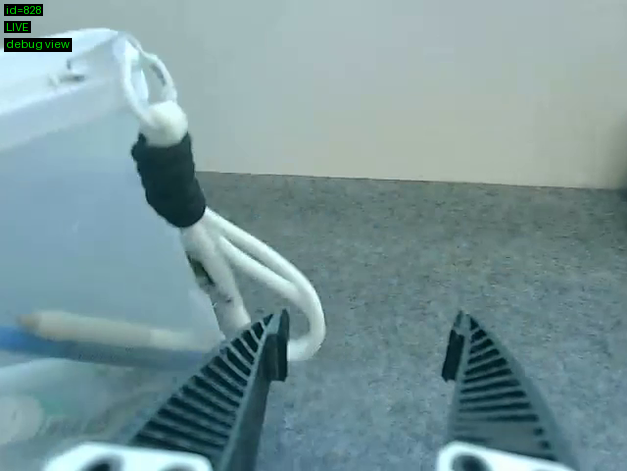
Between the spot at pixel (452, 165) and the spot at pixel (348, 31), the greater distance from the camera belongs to the spot at pixel (452, 165).
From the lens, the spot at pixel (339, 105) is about 0.460 m away.
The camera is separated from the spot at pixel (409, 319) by 0.331 m.
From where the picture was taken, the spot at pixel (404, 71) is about 0.439 m away.
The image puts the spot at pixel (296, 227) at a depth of 0.426 m.
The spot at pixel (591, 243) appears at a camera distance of 0.407 m.
